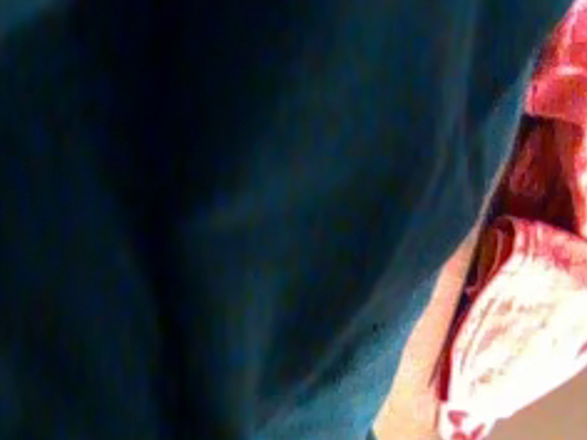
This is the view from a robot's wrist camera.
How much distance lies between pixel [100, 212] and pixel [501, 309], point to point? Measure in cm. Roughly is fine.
The distance is about 47cm.
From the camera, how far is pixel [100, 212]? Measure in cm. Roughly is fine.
Looks like 8cm.
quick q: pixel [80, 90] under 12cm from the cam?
yes
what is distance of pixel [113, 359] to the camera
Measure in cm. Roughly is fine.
The camera is 8cm from pixel [113, 359].
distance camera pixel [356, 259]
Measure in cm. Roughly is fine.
10cm or so.
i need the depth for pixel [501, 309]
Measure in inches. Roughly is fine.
It's 21in away.
